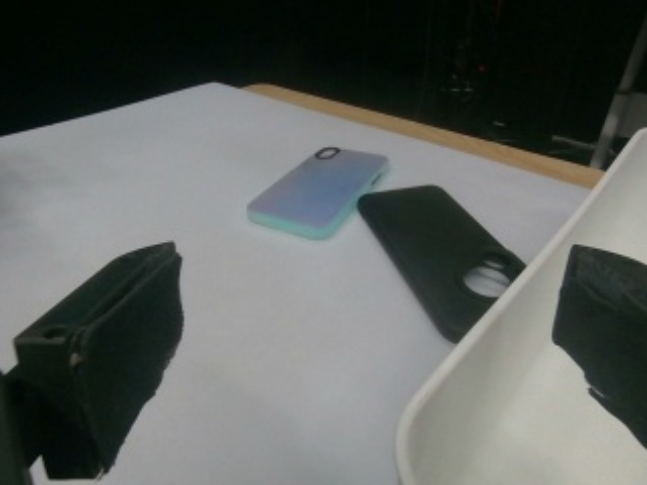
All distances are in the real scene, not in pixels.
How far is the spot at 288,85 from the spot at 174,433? about 156.6 centimeters
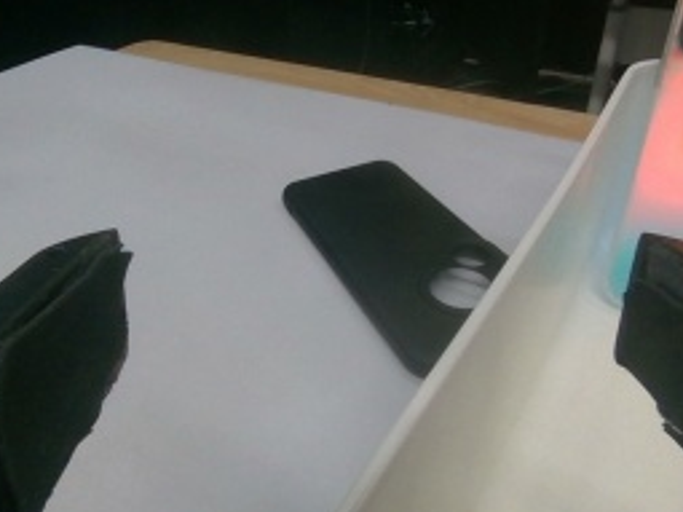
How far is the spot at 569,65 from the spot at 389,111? about 161.6 centimeters
